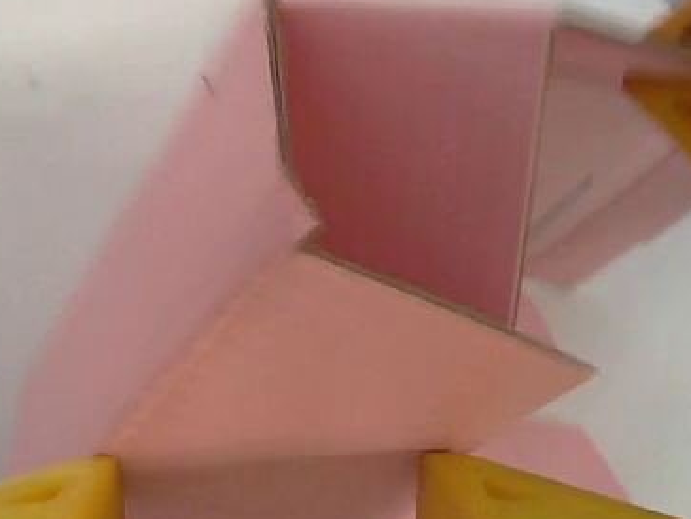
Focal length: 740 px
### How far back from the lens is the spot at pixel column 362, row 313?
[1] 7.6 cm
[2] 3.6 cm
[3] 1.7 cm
[1] 7.6 cm

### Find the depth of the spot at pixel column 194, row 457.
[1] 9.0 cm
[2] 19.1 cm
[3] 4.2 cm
[1] 9.0 cm

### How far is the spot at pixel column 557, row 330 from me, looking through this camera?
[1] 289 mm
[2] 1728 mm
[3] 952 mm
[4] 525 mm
[1] 289 mm

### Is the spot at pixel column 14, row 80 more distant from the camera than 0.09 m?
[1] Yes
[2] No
[1] Yes

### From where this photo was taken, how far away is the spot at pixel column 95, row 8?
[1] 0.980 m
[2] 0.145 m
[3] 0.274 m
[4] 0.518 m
[3] 0.274 m

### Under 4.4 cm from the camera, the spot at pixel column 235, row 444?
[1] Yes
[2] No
[2] No

